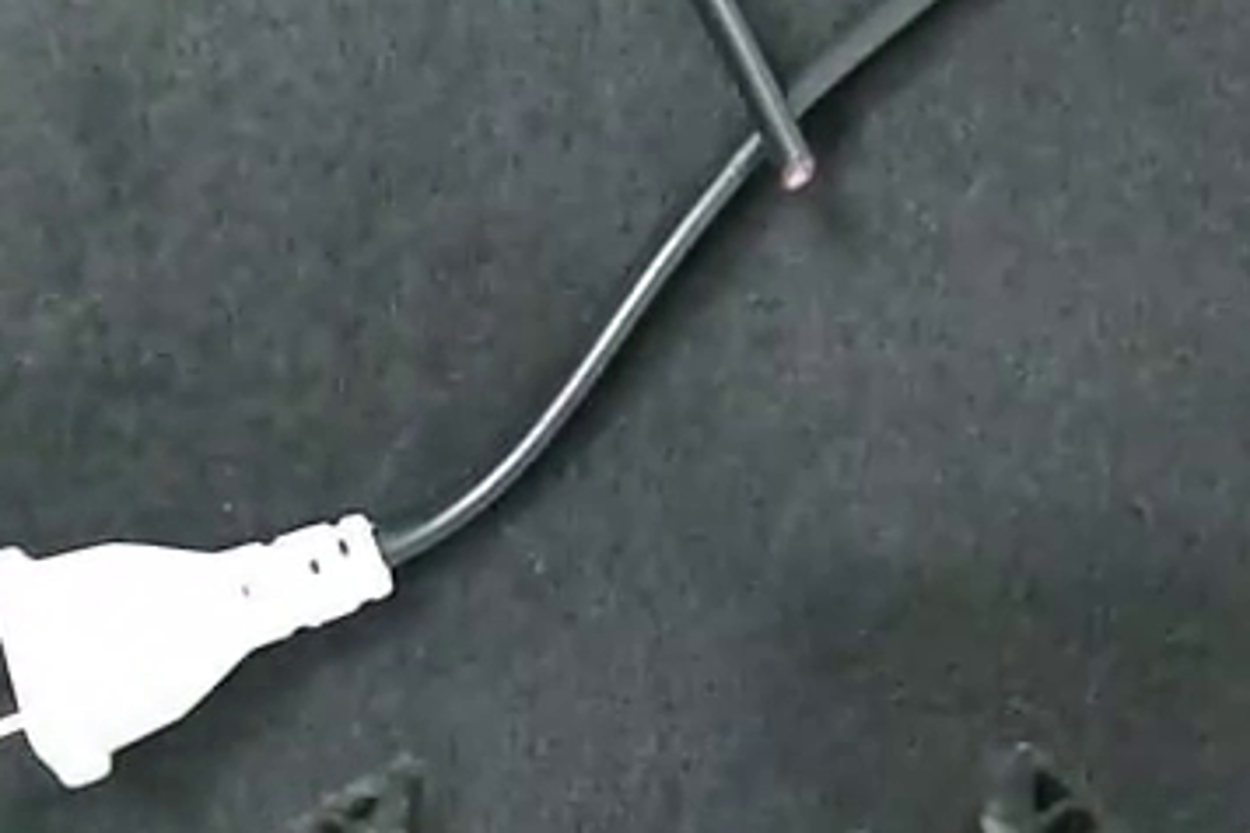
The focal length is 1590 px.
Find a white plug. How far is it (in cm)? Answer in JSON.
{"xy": [120, 631], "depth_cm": 16.0}
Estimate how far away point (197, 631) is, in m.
0.160
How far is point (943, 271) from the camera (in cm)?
16.1
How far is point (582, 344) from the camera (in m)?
0.164
